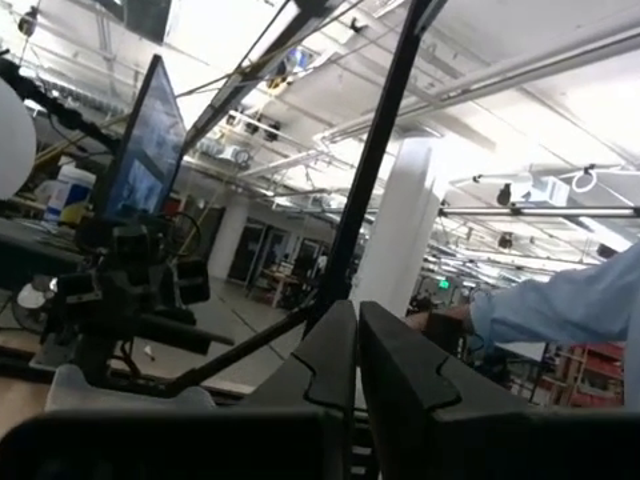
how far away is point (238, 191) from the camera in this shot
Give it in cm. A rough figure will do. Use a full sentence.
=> The estimated depth of point (238, 191) from the camera is 470 cm.
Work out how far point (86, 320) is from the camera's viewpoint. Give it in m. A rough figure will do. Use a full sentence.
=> Relative to the camera, point (86, 320) sits at a depth of 0.56 m.
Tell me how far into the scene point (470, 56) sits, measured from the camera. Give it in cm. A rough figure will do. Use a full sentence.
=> From the lens, point (470, 56) is about 279 cm away.
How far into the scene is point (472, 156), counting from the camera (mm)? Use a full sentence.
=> The camera is separated from point (472, 156) by 3973 mm.
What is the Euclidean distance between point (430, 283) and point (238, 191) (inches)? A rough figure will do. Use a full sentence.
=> The 3D distance between point (430, 283) and point (238, 191) comes to 92 in.
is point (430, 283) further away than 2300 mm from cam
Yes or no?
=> yes
